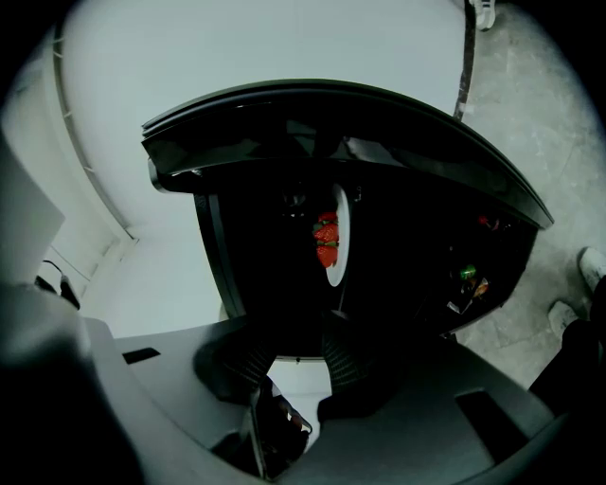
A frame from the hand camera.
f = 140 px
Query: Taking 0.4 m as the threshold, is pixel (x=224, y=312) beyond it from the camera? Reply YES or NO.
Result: NO
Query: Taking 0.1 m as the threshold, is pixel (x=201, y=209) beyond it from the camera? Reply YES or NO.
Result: YES
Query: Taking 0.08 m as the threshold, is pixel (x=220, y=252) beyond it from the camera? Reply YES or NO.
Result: YES
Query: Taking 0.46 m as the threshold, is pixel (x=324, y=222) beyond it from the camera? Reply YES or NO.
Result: NO
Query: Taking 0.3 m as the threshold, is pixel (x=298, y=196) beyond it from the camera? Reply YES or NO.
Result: NO
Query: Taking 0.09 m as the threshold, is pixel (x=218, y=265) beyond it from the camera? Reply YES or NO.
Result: YES
